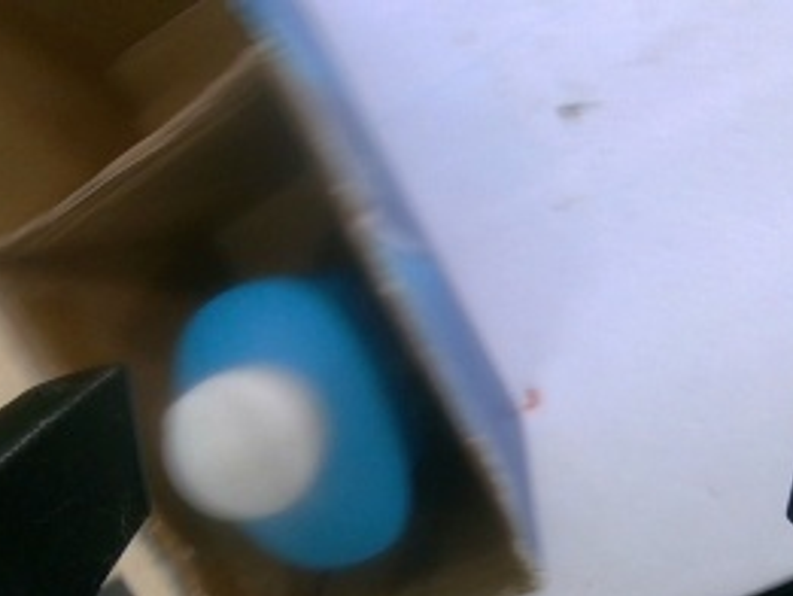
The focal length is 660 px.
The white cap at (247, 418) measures 3.3 cm across.
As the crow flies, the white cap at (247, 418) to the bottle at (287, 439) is 0.9 cm.
